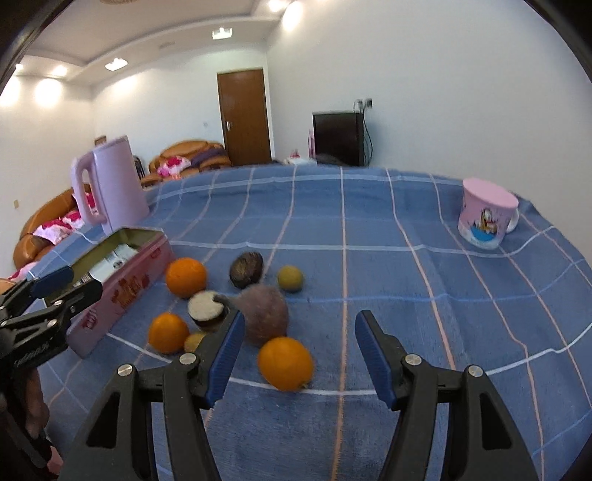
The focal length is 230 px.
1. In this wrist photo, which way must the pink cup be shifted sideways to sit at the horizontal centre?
left
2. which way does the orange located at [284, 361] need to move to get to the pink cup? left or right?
right
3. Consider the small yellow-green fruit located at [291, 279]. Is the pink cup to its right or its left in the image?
right
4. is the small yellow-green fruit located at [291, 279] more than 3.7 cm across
no
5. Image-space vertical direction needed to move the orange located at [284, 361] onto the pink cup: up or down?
up
